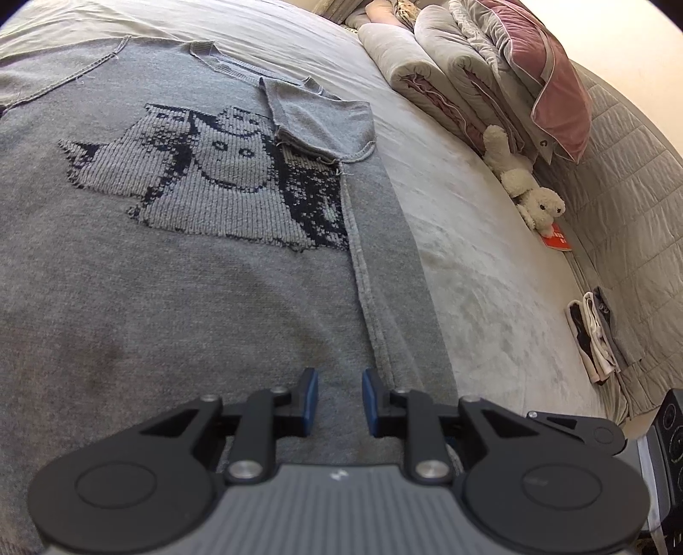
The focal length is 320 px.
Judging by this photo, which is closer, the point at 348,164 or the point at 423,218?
the point at 348,164

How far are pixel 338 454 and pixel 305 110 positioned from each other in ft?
1.147

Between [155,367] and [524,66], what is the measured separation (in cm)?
85.3

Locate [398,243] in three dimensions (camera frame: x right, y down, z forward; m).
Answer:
(0.052, -0.052, 0.278)

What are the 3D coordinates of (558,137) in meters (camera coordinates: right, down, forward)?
(0.607, -0.457, 0.643)

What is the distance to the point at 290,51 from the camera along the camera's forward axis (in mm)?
465

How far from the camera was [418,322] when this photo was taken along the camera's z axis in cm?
24.2

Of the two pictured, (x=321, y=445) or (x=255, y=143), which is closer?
(x=321, y=445)

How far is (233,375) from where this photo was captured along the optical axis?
0.143m

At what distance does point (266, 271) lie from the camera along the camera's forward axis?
0.183 m

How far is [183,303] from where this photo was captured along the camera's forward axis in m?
0.146

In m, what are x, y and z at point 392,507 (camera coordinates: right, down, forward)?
(0.010, 0.038, 0.050)

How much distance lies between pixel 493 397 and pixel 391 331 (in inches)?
5.23

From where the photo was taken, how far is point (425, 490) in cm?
5.4

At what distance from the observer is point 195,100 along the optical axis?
230 mm

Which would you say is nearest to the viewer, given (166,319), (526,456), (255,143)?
(526,456)

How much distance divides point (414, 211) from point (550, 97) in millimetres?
616

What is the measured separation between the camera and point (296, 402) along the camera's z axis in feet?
0.330

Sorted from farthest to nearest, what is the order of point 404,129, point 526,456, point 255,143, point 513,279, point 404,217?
point 404,129 → point 513,279 → point 404,217 → point 255,143 → point 526,456

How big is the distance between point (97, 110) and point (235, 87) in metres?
0.162

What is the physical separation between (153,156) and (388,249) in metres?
0.198

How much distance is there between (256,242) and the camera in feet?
0.628

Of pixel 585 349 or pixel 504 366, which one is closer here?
pixel 504 366
